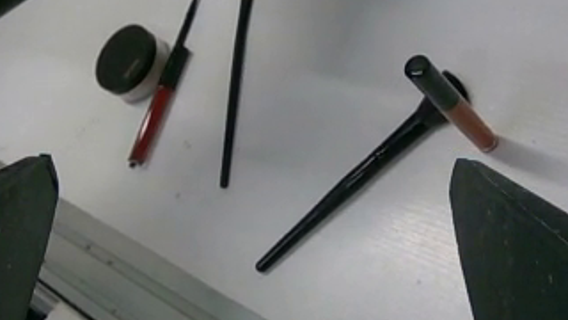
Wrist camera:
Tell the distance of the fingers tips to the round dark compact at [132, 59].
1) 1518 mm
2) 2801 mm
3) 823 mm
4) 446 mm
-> 4
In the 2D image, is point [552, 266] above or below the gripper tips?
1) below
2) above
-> 1
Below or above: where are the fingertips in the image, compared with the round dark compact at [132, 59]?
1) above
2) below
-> 2
